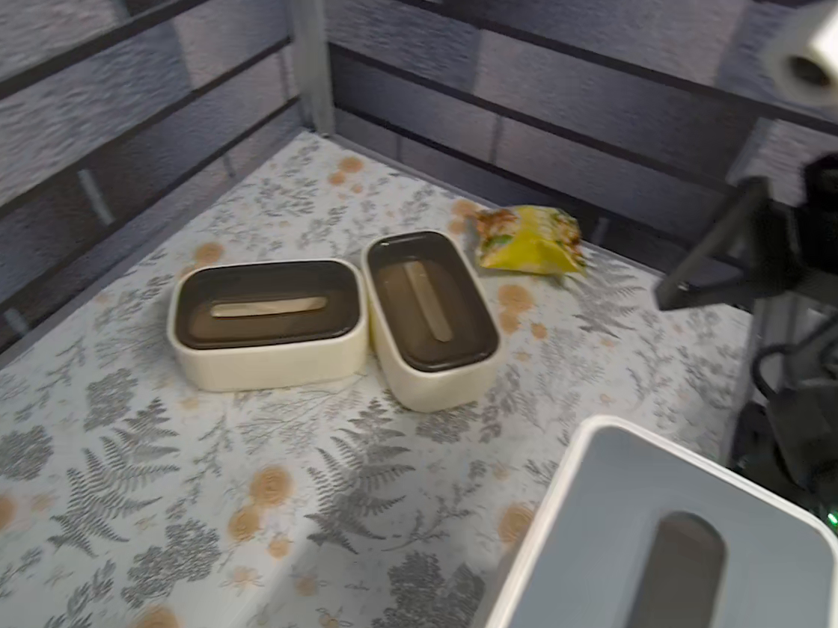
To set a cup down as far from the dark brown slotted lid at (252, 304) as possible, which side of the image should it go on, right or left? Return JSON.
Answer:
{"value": "right"}
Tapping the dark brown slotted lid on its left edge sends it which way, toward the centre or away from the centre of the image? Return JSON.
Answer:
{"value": "toward the centre"}
